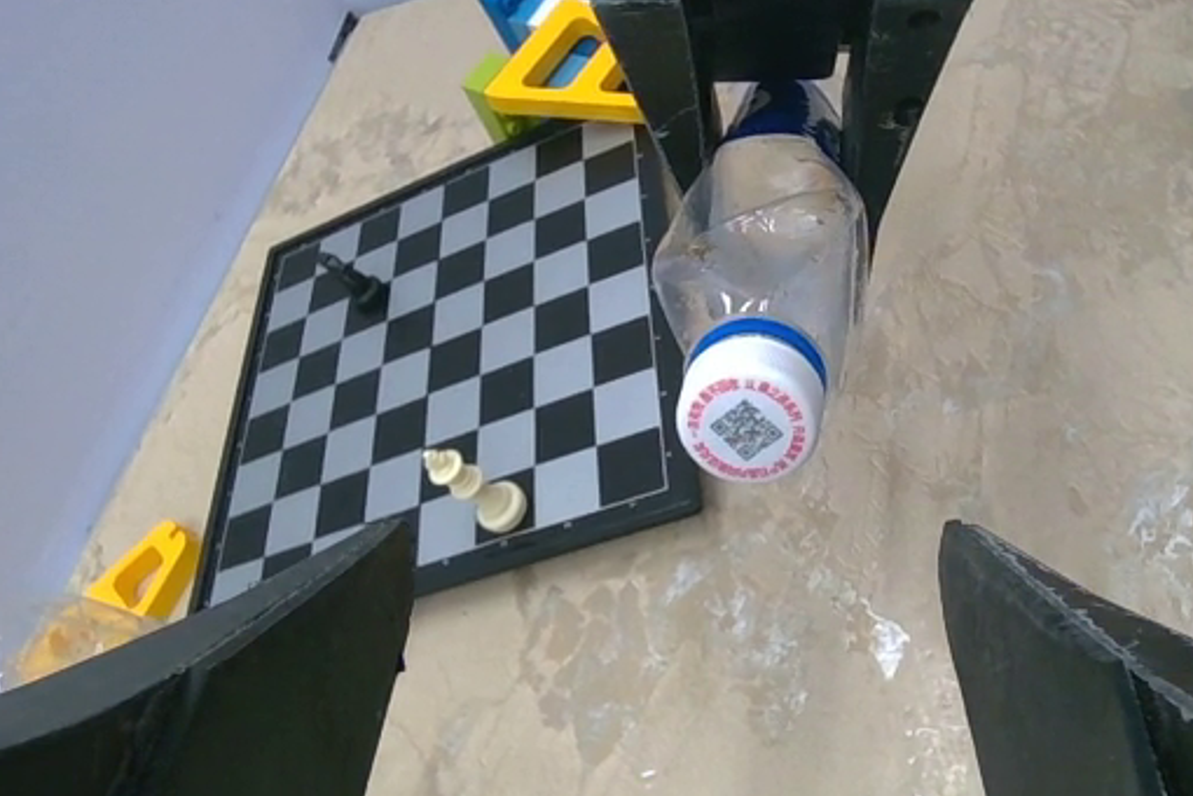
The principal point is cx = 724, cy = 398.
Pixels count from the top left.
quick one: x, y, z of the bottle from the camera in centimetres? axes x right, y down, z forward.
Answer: (0.9, -3.3, 21.0)
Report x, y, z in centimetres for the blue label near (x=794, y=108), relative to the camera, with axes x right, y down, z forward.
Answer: (2.1, -8.5, 26.9)
